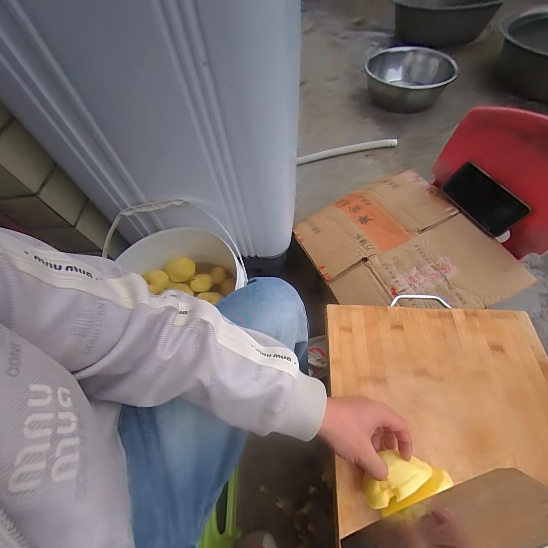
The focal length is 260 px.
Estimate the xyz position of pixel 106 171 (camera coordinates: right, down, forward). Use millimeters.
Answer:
(-341, -209, 529)

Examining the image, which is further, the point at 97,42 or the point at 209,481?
the point at 97,42

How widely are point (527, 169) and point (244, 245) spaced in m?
0.613

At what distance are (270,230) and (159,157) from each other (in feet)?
1.007

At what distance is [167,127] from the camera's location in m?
0.517

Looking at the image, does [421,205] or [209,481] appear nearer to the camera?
[209,481]

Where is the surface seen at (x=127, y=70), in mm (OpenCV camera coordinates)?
(-256, -354, 451)

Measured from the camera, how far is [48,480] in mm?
140

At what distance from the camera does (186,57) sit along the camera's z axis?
14.31 inches

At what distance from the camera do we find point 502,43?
1555 mm

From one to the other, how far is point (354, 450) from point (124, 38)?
0.663 metres

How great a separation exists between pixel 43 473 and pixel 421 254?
2.127 feet

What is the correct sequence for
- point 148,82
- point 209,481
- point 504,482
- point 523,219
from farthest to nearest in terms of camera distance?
point 523,219, point 148,82, point 209,481, point 504,482

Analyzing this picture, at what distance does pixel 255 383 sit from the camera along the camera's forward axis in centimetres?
27.8

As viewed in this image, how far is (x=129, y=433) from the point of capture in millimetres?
330

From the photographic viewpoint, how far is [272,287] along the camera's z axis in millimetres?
374

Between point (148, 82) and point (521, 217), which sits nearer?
point (148, 82)

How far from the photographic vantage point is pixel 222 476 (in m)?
0.336

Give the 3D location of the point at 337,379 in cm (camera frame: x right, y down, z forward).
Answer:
(9.9, 16.5, 40.4)

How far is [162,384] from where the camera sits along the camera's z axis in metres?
0.274

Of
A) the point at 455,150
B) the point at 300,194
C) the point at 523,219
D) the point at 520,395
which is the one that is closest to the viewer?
the point at 520,395

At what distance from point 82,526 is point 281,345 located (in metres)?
0.225

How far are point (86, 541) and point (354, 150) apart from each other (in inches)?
53.64
